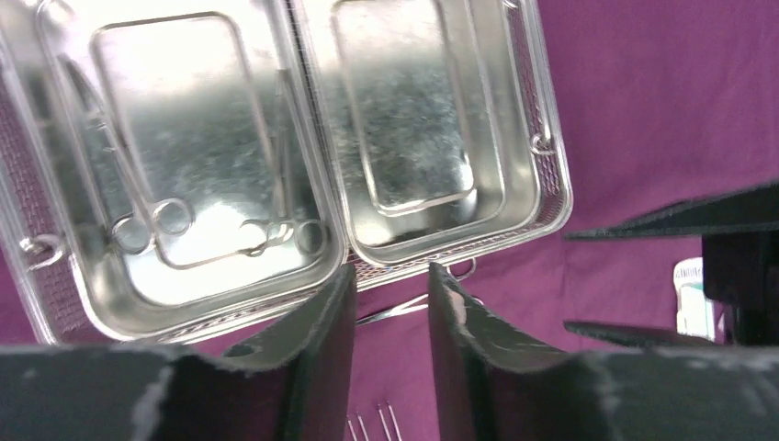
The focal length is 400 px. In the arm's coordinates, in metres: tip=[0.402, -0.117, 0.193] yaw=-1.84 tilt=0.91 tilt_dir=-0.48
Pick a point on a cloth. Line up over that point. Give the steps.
Cloth: pixel (663, 64)
Where the gripper would land: (344, 249)
Error right in the picture: about 0.337 m
Error up in the picture: about 0.177 m
Picture right, in the arm's axes = (cos(yaw), sin(yaw)) = (cos(-1.84), sin(-1.84)) = (-0.266, -0.964)
Picture up, in the arm's axes = (-sin(yaw), cos(yaw)) = (0.964, -0.266)
Move = error right * picture right + error up * picture up = 0.337 * (-0.266, -0.964) + 0.177 * (0.964, -0.266) = (0.081, -0.372) m
Target = tip + move = (0.402, -0.117) + (0.081, -0.372) = (0.483, -0.489) m
Distance to move = sqrt(0.081^2 + (-0.372)^2) = 0.381 m
Lined up already (within 0.02 m)? 0.381 >= 0.02, so no
